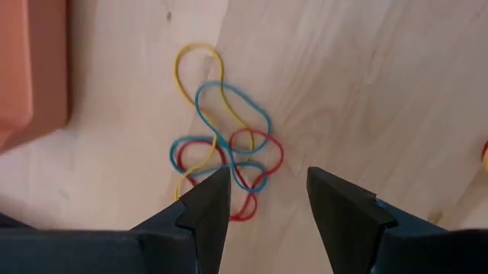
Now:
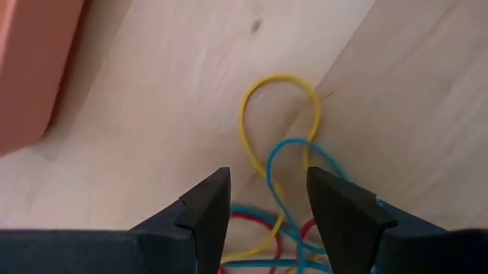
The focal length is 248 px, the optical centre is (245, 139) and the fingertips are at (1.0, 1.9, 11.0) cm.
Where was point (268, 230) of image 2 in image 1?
[211, 146]
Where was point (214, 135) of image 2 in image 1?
[165, 94]
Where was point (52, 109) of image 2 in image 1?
[67, 99]
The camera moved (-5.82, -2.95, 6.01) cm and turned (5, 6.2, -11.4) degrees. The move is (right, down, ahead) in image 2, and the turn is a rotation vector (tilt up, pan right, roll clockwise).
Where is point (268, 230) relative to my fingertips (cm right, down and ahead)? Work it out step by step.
In image 1: (211, 146)
Lens distortion: small
With the camera's turn undone = (211, 146) rotated by (-5, -6.2, 11.4) degrees = (180, 158)
Parallax in x = 180 - 268 = -88 px
Pixels from centre = 180 - 245 = -65 px
Depth = (focal length × move right - pixels from centre × move ahead) / parallax = (248 × (-5.82) - (-65) × 6.01) / (-88) = (-1443.36 - (-390.65)) / (-88) = -1052.71 / (-88) = 12.0 cm
Right of the camera = (x - centre x) × depth / focal length = (268 - 245) × 12.0 / 248 = 1.1 cm
Down from the camera = (y - centre y) × depth / focal length = (230 - 139) × 12.0 / 248 = 4.4 cm
From the fingertips = (right, down, depth) - fingertips = (1.1, 4.4, 12.0) - (1.0, 1.9, 11.0) = (0.1, 2.5, 1.0) cm
If I closed now, would that point be between the fingertips? no
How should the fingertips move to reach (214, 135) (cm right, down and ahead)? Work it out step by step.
In image 1: (165, 94)
Lens distortion: small
With the camera's turn undone = (165, 94) rotated by (-5, -6.2, 11.4) degrees = (145, 97)
Parallax in x = 145 - 214 = -69 px
Pixels from centre = 145 - 245 = -100 px
Depth = (focal length × move right - pixels from centre × move ahead) / parallax = (248 × (-5.82) - (-100) × 6.01) / (-69) = (-1443.36 - (-601)) / (-69) = -842.36 / (-69) = 12.2 cm
Right of the camera = (x - centre x) × depth / focal length = (214 - 245) × 12.2 / 248 = -1.5 cm
Down from the camera = (y - centre y) × depth / focal length = (135 - 139) × 12.2 / 248 = -0.2 cm
From the fingertips = (right, down, depth) - fingertips = (-1.5, -0.2, 12.2) - (1.0, 1.9, 11.0) = (-2.5, -2.1, 1.2) cm
If I closed now, would that point be between the fingertips? no
